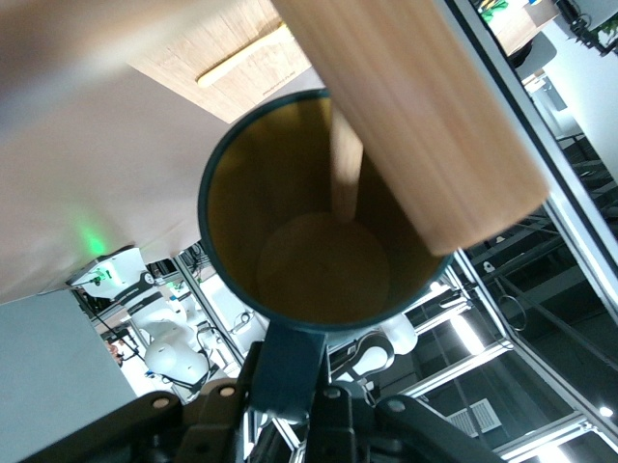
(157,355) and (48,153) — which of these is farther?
(157,355)

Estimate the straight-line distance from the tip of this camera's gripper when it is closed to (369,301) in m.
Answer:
0.049

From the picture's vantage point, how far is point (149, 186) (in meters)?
0.806

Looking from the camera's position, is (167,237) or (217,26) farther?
(167,237)

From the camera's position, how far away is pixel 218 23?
42.5 cm

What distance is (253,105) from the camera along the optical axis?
0.696 metres

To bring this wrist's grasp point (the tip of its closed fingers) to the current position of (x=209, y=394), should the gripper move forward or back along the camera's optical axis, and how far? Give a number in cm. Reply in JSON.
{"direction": "back", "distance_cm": 4.6}

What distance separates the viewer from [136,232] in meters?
1.088

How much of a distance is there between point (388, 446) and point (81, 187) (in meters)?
0.674

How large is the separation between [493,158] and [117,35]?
42.4cm

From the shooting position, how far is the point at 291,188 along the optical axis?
164 mm

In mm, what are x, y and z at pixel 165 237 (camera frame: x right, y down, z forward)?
(-535, 8, 1365)

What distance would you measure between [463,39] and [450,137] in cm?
50.7

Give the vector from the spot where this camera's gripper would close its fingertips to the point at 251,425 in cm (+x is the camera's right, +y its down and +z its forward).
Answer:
(-1.0, 0.2, -3.8)

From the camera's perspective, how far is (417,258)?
0.142m

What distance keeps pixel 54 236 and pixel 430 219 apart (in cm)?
86.5

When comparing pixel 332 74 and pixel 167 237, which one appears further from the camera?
pixel 167 237

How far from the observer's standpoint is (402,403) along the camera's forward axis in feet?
0.360

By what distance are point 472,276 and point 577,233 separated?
124.0 cm

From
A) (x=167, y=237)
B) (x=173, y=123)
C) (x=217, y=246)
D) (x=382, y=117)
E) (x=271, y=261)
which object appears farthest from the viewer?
(x=167, y=237)

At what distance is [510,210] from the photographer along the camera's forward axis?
66mm

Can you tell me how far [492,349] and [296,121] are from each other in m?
1.761

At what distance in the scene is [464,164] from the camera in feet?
0.221

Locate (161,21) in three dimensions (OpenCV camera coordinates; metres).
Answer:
(-0.153, -0.218, 0.377)

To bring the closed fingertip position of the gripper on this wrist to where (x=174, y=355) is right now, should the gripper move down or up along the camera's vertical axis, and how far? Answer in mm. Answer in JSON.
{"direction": "down", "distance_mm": 287}

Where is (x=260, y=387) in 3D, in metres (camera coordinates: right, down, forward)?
(-0.017, 0.049, 0.120)

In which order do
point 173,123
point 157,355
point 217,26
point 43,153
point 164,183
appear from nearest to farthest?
point 217,26 < point 43,153 < point 173,123 < point 164,183 < point 157,355
